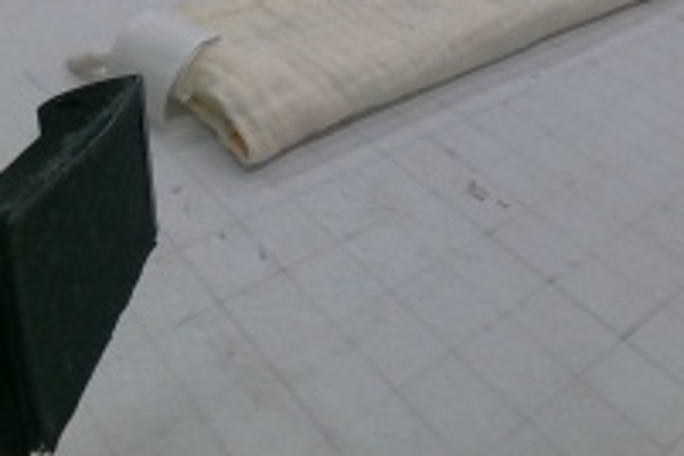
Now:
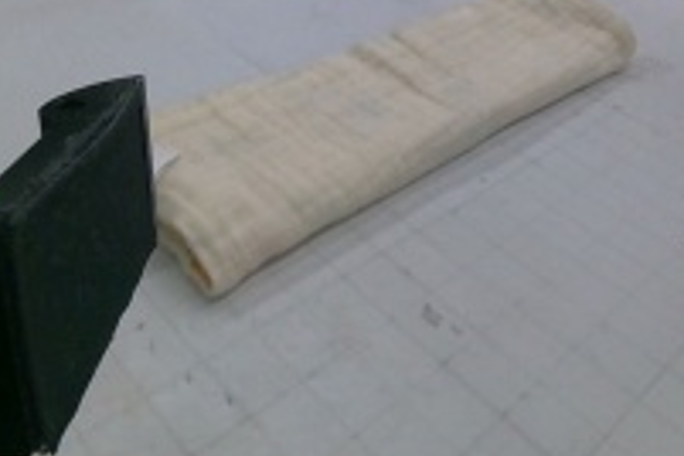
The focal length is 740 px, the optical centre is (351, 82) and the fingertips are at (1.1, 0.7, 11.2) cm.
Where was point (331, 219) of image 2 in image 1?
[374, 102]
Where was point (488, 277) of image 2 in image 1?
[539, 159]
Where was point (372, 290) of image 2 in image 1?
[416, 167]
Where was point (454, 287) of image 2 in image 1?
[502, 168]
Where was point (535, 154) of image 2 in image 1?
[594, 56]
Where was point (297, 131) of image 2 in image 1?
[341, 19]
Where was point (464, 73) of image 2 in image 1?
out of view
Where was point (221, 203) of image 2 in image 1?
[261, 77]
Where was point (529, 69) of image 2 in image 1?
out of view
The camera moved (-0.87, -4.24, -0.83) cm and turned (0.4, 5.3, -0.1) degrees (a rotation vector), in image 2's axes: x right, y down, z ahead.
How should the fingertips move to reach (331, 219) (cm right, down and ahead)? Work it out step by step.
In image 1: (374, 102)
Lens distortion: small
Without the rotation = (374, 102) rotated by (-0.4, -5.3, 0.1) degrees = (305, 107)
Disparity in y = 107 − 219 = -112 px
Pixels from centre = 107 − 82 = 25 px
Depth = (focal length × move down − pixels from centre × move ahead) / disparity = (740 × (-4.24) − 25 × (-0.83)) / (-112) = (-3137.6 − (-20.75)) / (-112) = -3116.85 / (-112) = 27.8 cm
Right of the camera = (x − centre x) × depth / focal length = (331 − 351) × 27.8 / 740 = -0.8 cm
Down from the camera = (y − centre y) × depth / focal length = (219 − 82) × 27.8 / 740 = 5.1 cm
Offset = (right, down, depth) − fingertips = (-0.8, 5.1, 27.8) − (1.1, 0.7, 11.2) = (-1.9, 4.4, 16.6) cm
Between the fingers? no
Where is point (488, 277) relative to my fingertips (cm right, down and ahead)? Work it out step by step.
In image 1: (539, 159)
Lens distortion: small
Without the rotation = (539, 159) rotated by (-0.4, -5.3, 0.1) degrees = (468, 163)
Disparity in y = 163 − 277 = -114 px
Pixels from centre = 163 − 82 = 81 px
Depth = (focal length × move down − pixels from centre × move ahead) / disparity = (740 × (-4.24) − 81 × (-0.83)) / (-114) = (-3137.6 − (-67.23)) / (-114) = -3070.37 / (-114) = 26.9 cm
Right of the camera = (x − centre x) × depth / focal length = (488 − 351) × 26.9 / 740 = 5.0 cm
Down from the camera = (y − centre y) × depth / focal length = (277 − 82) × 26.9 / 740 = 7.1 cm
Offset = (right, down, depth) − fingertips = (5.0, 7.1, 26.9) − (1.1, 0.7, 11.2) = (3.9, 6.4, 15.7) cm
Between the fingers? no
